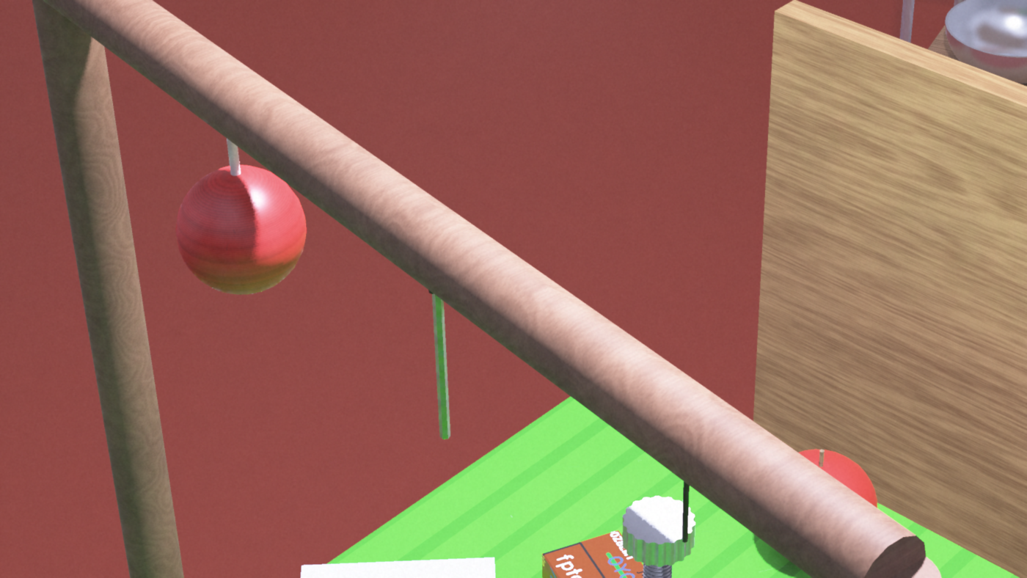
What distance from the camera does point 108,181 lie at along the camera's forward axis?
79.2cm

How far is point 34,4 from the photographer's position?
2.468 ft

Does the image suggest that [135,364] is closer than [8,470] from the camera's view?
Yes

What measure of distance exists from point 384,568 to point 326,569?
31 millimetres

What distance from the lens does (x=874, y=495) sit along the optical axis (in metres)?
1.142

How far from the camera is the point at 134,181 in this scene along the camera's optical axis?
9.694 ft

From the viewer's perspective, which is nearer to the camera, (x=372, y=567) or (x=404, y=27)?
(x=372, y=567)

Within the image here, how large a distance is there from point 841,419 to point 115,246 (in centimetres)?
73.2

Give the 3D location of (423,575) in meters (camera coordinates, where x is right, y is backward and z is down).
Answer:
(-0.048, -1.145, 0.153)

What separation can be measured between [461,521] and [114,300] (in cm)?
41.4

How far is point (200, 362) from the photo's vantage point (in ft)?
8.553

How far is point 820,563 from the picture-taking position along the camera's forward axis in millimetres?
491

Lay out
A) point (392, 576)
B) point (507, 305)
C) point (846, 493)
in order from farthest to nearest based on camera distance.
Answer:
1. point (392, 576)
2. point (507, 305)
3. point (846, 493)

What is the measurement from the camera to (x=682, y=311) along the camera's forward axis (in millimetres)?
2672

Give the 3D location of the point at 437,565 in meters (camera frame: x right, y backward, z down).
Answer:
(-0.041, -1.151, 0.149)

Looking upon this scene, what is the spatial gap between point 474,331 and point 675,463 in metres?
2.124

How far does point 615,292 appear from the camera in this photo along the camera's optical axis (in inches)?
106.66
